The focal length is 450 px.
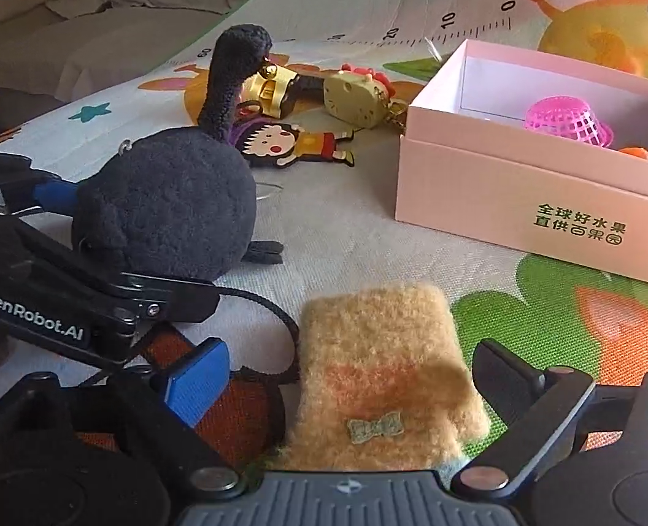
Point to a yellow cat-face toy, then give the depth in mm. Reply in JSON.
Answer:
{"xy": [358, 98], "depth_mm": 339}

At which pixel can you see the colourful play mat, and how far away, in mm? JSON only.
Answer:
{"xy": [392, 239], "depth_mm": 242}

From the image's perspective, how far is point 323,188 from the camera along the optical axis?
284 millimetres

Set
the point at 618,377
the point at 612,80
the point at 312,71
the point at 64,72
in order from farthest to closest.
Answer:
the point at 64,72
the point at 312,71
the point at 612,80
the point at 618,377

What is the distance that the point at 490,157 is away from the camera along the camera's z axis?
8.11 inches

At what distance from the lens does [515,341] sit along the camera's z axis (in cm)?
18.5

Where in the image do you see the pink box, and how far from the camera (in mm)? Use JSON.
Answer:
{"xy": [570, 196], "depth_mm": 197}

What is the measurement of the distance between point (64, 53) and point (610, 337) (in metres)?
1.440

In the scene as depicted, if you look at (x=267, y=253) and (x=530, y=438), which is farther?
(x=267, y=253)

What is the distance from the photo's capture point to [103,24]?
1282 mm

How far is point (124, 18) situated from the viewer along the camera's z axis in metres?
1.324

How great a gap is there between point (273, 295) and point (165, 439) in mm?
144

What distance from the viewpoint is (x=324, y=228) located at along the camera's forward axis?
0.826ft

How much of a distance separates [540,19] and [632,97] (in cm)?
20.9

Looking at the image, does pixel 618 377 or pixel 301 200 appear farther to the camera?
pixel 301 200

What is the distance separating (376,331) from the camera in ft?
0.545

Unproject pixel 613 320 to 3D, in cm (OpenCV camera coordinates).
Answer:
(14.0, 3.0, 18.9)

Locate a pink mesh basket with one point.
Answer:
[570, 122]

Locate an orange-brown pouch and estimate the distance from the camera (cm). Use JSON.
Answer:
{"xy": [386, 384], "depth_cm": 15.4}

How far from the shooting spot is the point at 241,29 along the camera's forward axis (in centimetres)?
15.8

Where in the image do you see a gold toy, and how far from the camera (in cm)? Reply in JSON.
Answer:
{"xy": [275, 86], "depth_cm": 34.9}

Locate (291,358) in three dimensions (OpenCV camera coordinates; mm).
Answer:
(-13, 39, 183)

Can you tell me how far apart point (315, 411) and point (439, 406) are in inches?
1.63
